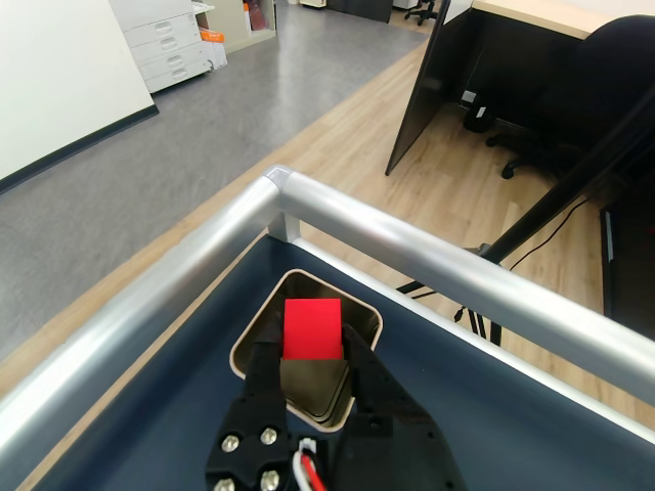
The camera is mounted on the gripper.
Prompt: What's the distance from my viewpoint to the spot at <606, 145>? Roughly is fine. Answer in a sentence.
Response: The estimated depth of the spot at <606, 145> from the camera is 0.30 meters.

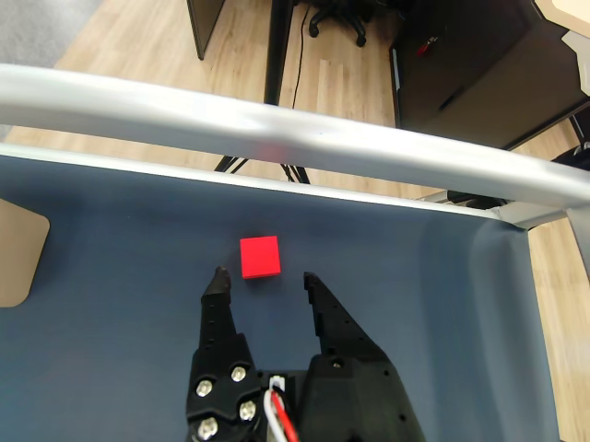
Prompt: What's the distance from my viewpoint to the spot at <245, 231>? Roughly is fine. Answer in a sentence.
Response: The estimated depth of the spot at <245, 231> from the camera is 0.20 meters.

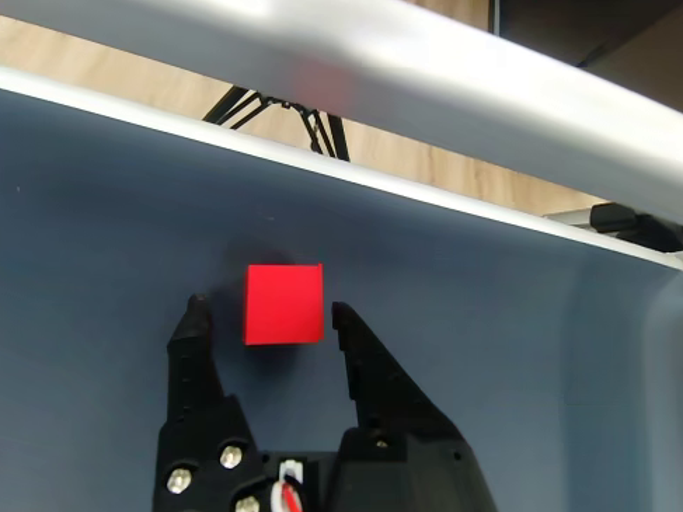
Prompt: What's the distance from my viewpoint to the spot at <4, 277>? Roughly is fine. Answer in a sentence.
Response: The estimated depth of the spot at <4, 277> from the camera is 0.12 meters.

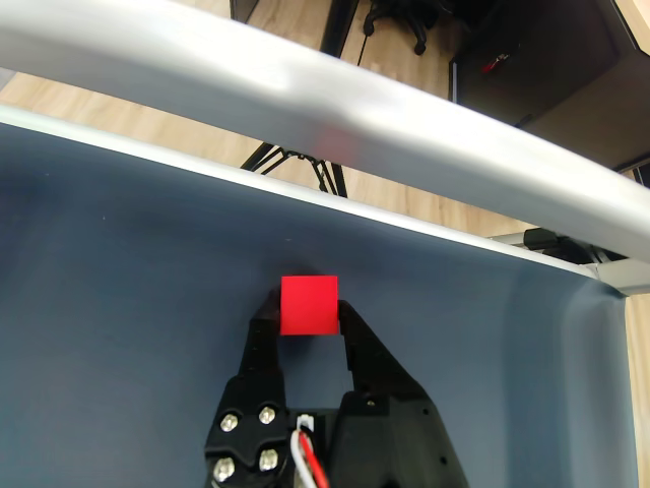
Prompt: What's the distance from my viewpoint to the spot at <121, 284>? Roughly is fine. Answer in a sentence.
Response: The estimated depth of the spot at <121, 284> from the camera is 0.14 meters.

